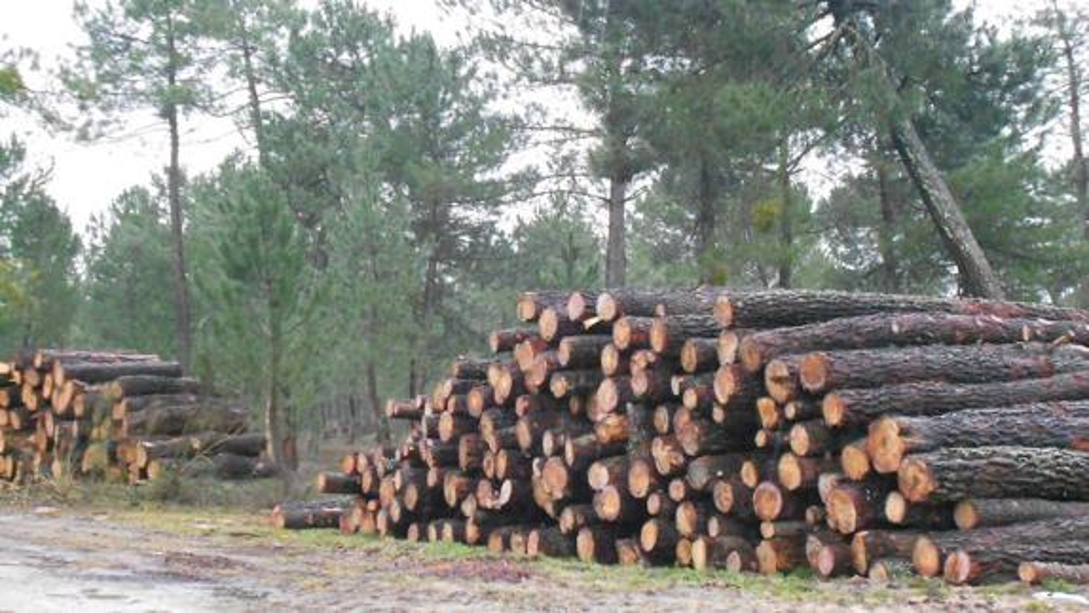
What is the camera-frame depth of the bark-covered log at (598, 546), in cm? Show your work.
Edge pixels: (575, 544), (615, 544)
Physical size across the line of sight ≈ 31.0 cm
Size in pixels = 615 - 575 = 40 px
Focal length ≈ 1150 px
Depth = focal length · physical size / size in pixels = 1150 · 31.0 / 40 = 891.2 cm
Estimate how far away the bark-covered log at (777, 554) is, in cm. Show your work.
Edge pixels: (755, 554), (804, 554)
Physical size across the line of sight ≈ 32.4 cm
Size in pixels = 804 - 755 = 49 px
Depth = focal length · physical size / size in pixels = 1150 · 32.4 / 49 = 760.4 cm
